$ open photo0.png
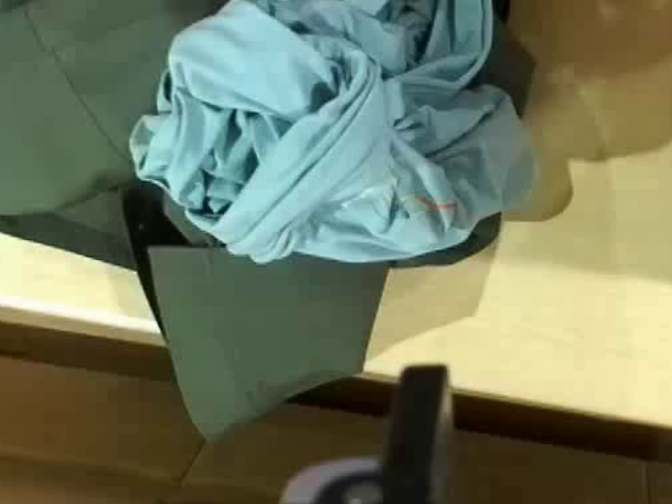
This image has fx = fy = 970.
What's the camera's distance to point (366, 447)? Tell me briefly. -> Roughly 1333 mm from the viewpoint.
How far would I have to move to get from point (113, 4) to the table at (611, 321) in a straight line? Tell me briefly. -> 472 mm
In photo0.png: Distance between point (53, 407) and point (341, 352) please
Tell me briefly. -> About 758 mm apart.
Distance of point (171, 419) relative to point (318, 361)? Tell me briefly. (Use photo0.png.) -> Estimated: 665 mm.
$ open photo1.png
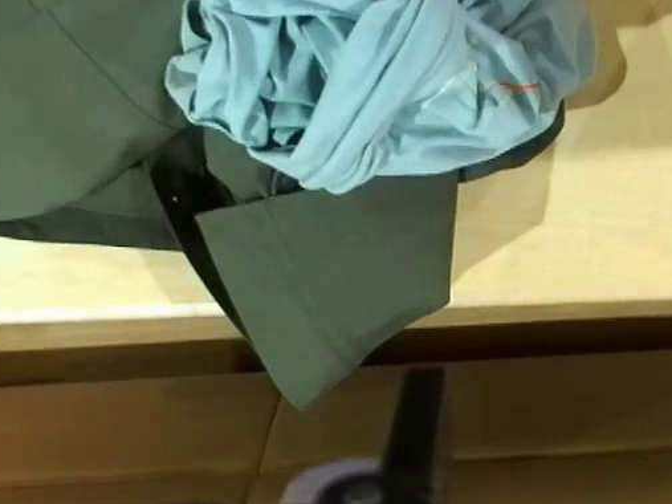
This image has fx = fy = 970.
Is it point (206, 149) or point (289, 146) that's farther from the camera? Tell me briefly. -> Probably point (206, 149).
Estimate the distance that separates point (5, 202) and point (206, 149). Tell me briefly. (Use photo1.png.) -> Roughly 177 mm in a straight line.
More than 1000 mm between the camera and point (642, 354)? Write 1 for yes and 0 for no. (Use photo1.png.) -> 1
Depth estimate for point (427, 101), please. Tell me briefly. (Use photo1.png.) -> Approximately 493 mm.
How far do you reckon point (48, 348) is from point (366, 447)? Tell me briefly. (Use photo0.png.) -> About 551 mm.
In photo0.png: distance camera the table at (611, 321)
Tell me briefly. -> Close to 844 mm.
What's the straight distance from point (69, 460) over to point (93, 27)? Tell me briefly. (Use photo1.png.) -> approx 793 mm
